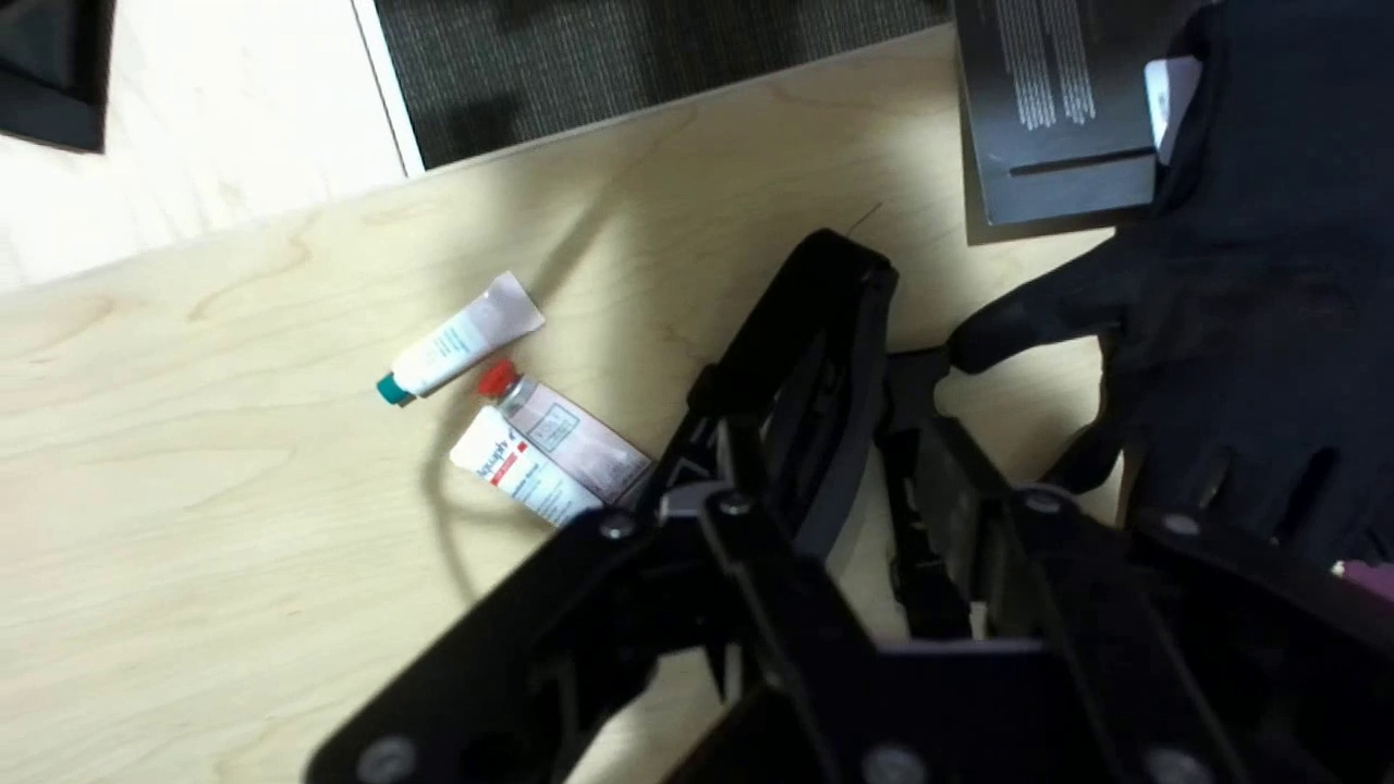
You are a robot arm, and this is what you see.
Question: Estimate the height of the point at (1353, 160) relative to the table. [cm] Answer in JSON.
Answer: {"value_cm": 5.7}

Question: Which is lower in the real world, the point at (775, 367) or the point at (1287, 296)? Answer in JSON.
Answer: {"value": "point at (775, 367)"}

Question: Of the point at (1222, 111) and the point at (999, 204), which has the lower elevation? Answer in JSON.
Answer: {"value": "point at (999, 204)"}

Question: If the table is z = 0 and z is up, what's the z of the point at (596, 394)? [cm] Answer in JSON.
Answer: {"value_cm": 0.0}

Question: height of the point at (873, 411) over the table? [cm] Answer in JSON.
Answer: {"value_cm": 1.7}

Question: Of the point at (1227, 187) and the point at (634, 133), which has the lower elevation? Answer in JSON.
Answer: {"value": "point at (634, 133)"}

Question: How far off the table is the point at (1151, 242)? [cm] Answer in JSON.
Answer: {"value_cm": 2.9}

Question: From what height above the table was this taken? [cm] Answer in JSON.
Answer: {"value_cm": 31.7}

